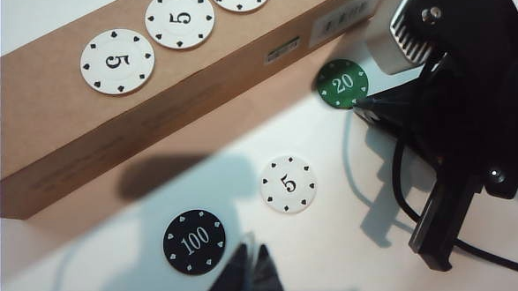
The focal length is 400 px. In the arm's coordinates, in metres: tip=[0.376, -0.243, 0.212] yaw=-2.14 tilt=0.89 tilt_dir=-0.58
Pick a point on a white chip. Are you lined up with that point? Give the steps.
White chip: pixel (118, 59)
Going straight down, the gripper lands at: (268, 263)
Offset right in the picture ≈ -0.084 m
Offset up in the picture ≈ 0.101 m
Picture right, in the arm's axes = (cos(yaw), sin(yaw)) = (cos(-2.14), sin(-2.14)) = (-0.539, -0.842)
Picture up, in the arm's axes = (-sin(yaw), cos(yaw)) = (0.842, -0.539)
Move = offset right × picture right + offset up × picture up = -0.084 × (-0.539, -0.842) + 0.101 × (0.842, -0.539) = (0.130, 0.016) m
New position = tip + move = (0.376, -0.243) + (0.130, 0.016) = (0.506, -0.227) m
Length of the move = √(0.130² + 0.016²) = 0.131 m
Lined up (within 0.02 m)? 0.131 ≥ 0.02, so no
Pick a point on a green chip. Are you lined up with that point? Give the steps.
Green chip: pixel (341, 82)
Going straight down, the gripper lands at: (268, 263)
Offset right in the picture ≈ 0.050 m
Offset up in the picture ≈ 0.126 m
Picture right, in the arm's axes = (cos(yaw), sin(yaw)) = (cos(-2.14), sin(-2.14)) = (-0.539, -0.842)
Picture up, in the arm's axes = (-sin(yaw), cos(yaw)) = (0.842, -0.539)
Move = offset right × picture right + offset up × picture up = 0.050 × (-0.539, -0.842) + 0.126 × (0.842, -0.539) = (0.079, -0.110) m
New position = tip + move = (0.376, -0.243) + (0.079, -0.110) = (0.455, -0.353) m
Length of the move = √(0.079² + (-0.110)²) = 0.135 m
Lined up (within 0.02 m)? 0.135 ≥ 0.02, so no
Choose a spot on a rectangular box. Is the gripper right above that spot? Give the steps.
Rectangular box: pixel (67, 132)
Going straight down, the gripper lands at: (268, 263)
Offset right in the picture ≈ -0.104 m
Offset up in the picture ≈ 0.060 m
Picture right, in the arm's axes = (cos(yaw), sin(yaw)) = (cos(-2.14), sin(-2.14)) = (-0.539, -0.842)
Picture up, in the arm's axes = (-sin(yaw), cos(yaw)) = (0.842, -0.539)
Move = offset right × picture right + offset up × picture up = -0.104 × (-0.539, -0.842) + 0.060 × (0.842, -0.539) = (0.107, 0.055) m
New position = tip + move = (0.376, -0.243) + (0.107, 0.055) = (0.483, -0.188) m
Length of the move = √(0.107² + 0.055²) = 0.120 m
Lined up (within 0.02 m)? 0.120 ≥ 0.02, so no
